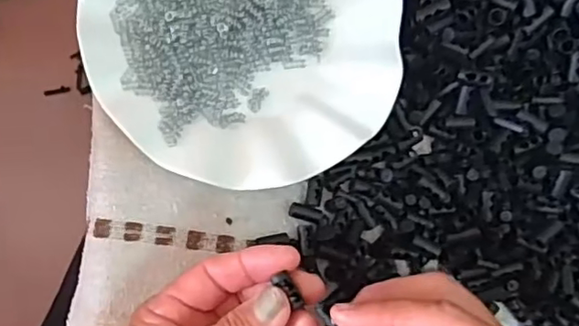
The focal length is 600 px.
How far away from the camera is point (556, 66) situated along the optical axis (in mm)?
413

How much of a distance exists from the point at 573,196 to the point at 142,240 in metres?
0.255

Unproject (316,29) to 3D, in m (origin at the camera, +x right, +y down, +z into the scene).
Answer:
(0.013, -0.080, 0.382)

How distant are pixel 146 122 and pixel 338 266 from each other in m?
0.140

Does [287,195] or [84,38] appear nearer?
[84,38]

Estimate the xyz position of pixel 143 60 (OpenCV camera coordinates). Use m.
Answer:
(-0.085, -0.058, 0.338)

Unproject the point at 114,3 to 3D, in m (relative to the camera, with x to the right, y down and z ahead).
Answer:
(-0.100, -0.091, 0.333)

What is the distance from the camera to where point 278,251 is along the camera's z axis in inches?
11.60

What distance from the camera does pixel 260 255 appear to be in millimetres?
295

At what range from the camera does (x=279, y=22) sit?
1.207 ft

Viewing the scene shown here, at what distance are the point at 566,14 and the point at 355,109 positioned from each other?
0.133 meters

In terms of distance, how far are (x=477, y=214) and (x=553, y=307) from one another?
7.6 cm

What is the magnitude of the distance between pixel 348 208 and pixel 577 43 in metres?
0.164

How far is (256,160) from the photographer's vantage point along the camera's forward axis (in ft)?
1.130

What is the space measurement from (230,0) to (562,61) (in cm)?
20.5

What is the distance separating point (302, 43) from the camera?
1.243 ft

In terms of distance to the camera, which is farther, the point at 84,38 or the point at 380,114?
the point at 380,114

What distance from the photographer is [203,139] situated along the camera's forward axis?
34.0 centimetres

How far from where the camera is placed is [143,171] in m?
0.341

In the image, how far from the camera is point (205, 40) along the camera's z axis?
352mm
